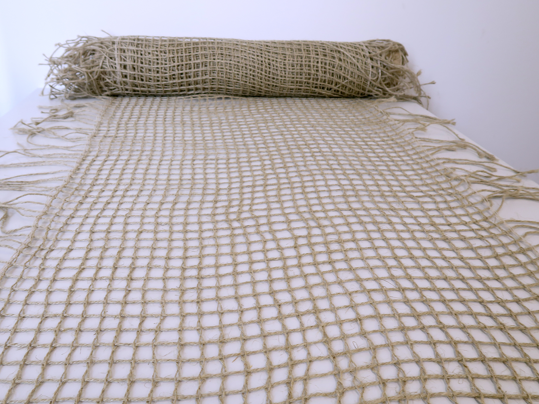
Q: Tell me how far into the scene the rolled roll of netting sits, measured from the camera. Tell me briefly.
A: Approximately 78.3 centimeters.
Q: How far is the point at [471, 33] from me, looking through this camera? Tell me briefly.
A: 91.6 centimeters, roughly.
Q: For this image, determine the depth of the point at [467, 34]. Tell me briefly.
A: Approximately 91.7 centimeters.
